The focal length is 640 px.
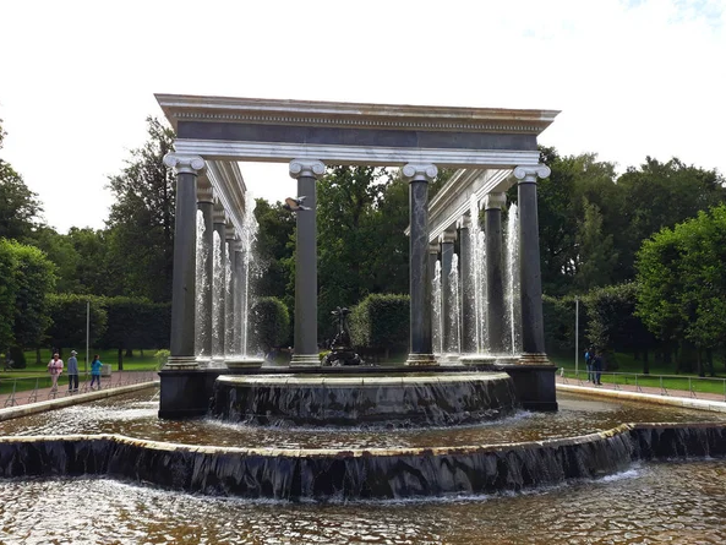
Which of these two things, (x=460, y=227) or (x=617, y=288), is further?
(x=617, y=288)

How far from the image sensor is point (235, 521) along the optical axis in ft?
30.3

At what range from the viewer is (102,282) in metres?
72.5

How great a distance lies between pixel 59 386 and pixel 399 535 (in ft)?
86.2

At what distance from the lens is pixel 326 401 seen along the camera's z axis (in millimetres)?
14462

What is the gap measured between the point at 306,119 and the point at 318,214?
33.5 m

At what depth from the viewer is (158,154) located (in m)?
57.7

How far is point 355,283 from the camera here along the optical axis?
5516 centimetres

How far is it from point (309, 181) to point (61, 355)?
135 feet

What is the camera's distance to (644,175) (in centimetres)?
6116

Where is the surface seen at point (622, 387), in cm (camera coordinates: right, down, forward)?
(1141, 506, 2813)

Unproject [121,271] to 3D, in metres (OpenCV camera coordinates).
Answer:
(-24.21, -0.13, 64.27)

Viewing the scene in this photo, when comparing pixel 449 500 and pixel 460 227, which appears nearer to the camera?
pixel 449 500

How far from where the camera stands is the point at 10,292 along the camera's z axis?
1338 inches

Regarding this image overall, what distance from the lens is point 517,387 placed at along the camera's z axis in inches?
803

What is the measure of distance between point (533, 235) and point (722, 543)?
47.2ft

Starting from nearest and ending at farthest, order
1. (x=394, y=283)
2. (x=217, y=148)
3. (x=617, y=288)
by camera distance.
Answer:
(x=217, y=148)
(x=617, y=288)
(x=394, y=283)

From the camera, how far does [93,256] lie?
77282 millimetres

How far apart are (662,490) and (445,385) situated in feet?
16.9

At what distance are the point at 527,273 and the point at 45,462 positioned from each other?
49.7ft

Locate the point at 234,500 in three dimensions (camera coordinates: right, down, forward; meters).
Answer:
(-2.12, 3.75, 10.56)

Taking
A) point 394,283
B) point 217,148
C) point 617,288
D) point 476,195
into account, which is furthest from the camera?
point 394,283

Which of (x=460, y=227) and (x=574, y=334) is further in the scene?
(x=574, y=334)
